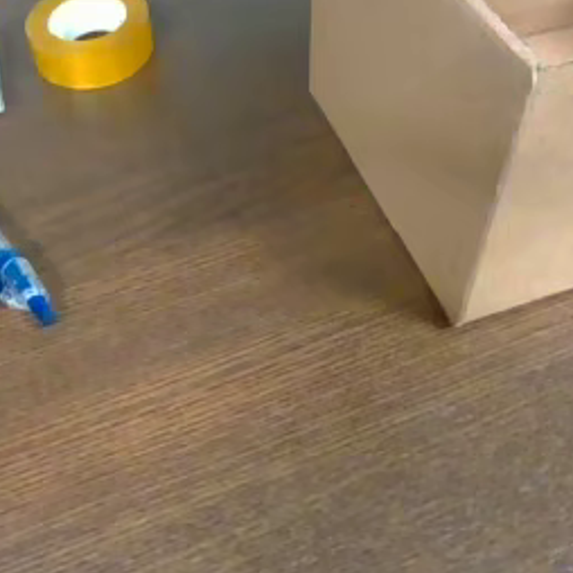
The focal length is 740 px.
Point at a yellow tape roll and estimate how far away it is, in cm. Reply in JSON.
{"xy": [91, 34], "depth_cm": 32.0}
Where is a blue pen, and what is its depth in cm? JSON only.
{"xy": [5, 271], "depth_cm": 25.4}
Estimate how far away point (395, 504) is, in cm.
21.0
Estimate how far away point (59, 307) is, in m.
0.254
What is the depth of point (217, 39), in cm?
34.2
